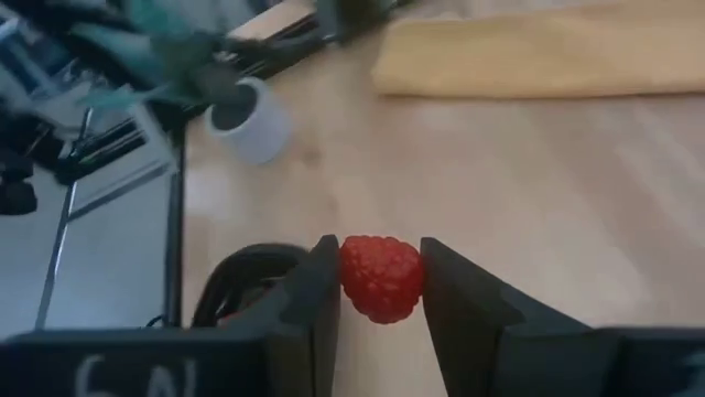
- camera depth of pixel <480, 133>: 403 mm
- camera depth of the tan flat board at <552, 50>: 398 mm
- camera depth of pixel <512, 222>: 347 mm
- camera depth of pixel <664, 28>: 356 mm
